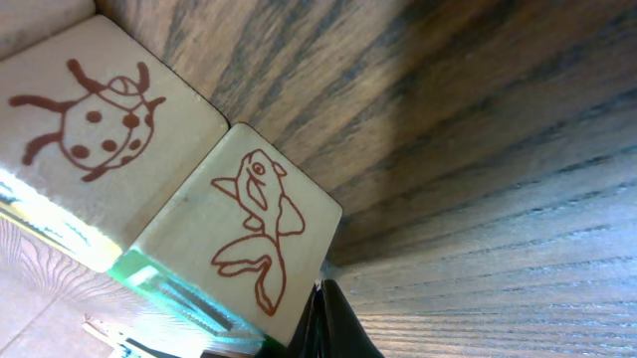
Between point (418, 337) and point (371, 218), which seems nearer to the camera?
point (371, 218)

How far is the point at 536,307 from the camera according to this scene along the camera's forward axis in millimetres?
70

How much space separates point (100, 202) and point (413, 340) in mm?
105

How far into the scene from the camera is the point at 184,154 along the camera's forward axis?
0.188ft

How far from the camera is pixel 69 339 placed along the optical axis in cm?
59.4

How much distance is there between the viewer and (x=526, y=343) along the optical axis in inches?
3.30

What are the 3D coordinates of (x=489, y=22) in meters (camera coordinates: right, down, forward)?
(0.020, -0.018, 0.036)

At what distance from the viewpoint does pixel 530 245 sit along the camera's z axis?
5.8 cm

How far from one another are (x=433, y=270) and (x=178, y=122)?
0.208ft

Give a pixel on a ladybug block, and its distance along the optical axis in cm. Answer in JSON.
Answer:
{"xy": [99, 125], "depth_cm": 5.1}

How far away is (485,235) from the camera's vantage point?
6.0 centimetres

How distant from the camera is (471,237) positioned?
0.203ft

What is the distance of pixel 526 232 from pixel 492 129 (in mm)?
23

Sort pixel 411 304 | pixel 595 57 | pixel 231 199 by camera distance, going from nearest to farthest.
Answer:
pixel 595 57 → pixel 231 199 → pixel 411 304

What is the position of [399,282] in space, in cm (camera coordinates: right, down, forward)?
(2.2, 2.8, 8.5)

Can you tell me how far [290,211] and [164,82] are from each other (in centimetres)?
3.3

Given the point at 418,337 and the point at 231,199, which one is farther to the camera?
the point at 418,337

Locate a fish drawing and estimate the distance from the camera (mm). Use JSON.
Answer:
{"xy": [249, 224], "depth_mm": 59}

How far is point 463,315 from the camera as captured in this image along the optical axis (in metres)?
0.09
